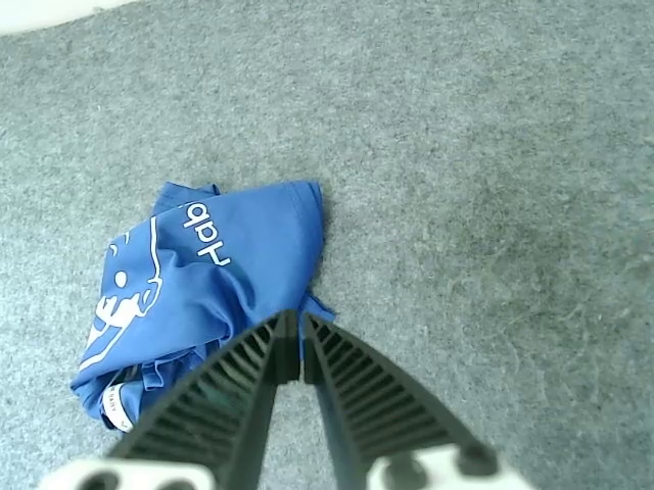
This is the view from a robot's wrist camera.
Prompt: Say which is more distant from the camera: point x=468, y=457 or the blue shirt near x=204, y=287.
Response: the blue shirt near x=204, y=287

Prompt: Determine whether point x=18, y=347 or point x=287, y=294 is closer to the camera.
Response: point x=287, y=294

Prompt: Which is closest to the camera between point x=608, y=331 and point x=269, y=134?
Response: point x=608, y=331

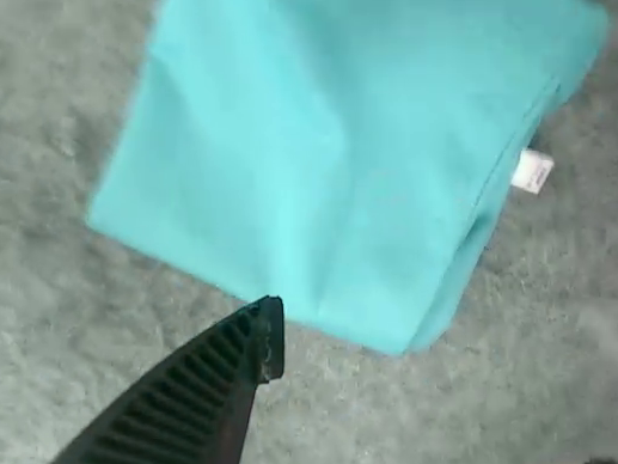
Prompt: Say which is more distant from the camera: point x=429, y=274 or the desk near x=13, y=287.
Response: the desk near x=13, y=287

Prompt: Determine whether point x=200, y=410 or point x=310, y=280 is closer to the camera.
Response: point x=200, y=410

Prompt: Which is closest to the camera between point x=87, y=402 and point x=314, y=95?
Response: point x=314, y=95

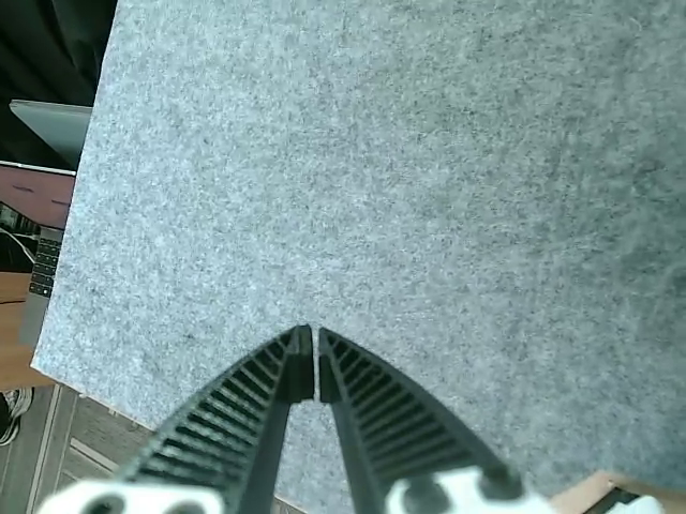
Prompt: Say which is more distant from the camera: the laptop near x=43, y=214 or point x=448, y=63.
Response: the laptop near x=43, y=214

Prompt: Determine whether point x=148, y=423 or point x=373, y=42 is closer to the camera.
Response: point x=373, y=42

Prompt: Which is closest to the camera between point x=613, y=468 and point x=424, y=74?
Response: point x=613, y=468

